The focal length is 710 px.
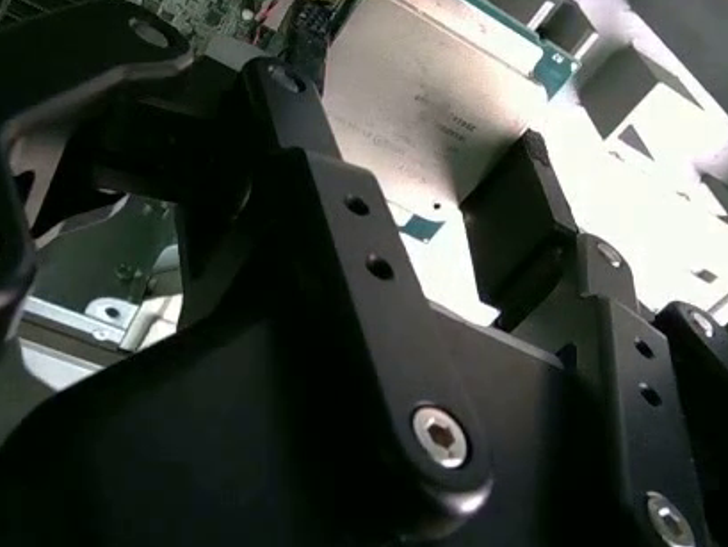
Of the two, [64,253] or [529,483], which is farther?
[64,253]

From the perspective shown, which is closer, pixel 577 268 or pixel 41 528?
pixel 41 528

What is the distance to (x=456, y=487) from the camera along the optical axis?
2.57 inches

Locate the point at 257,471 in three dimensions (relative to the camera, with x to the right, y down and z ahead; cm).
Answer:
(-1.0, 1.8, 6.6)

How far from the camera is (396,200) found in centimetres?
15.8

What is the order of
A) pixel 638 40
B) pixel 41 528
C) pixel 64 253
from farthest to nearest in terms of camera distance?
1. pixel 638 40
2. pixel 64 253
3. pixel 41 528

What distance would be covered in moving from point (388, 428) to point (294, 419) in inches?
0.44

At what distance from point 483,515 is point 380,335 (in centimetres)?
2.1

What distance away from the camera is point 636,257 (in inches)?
17.63

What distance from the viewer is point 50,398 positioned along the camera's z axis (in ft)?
0.212

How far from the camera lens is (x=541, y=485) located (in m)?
0.081

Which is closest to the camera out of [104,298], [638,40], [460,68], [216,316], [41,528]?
[41,528]

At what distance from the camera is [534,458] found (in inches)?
3.31

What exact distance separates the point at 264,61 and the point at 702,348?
0.087 m

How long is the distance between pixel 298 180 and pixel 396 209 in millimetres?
72

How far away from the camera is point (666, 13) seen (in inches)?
12.17

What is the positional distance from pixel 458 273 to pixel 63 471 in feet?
1.324

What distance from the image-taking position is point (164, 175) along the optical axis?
0.107 meters

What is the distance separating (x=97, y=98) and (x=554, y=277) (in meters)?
0.084

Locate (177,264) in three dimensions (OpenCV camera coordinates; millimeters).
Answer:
(-64, -3, 241)

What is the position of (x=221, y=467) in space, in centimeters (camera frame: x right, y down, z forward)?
(-1.3, 1.7, 6.4)

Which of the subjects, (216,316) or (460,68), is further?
(460,68)

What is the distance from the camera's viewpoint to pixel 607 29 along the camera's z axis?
0.344 m
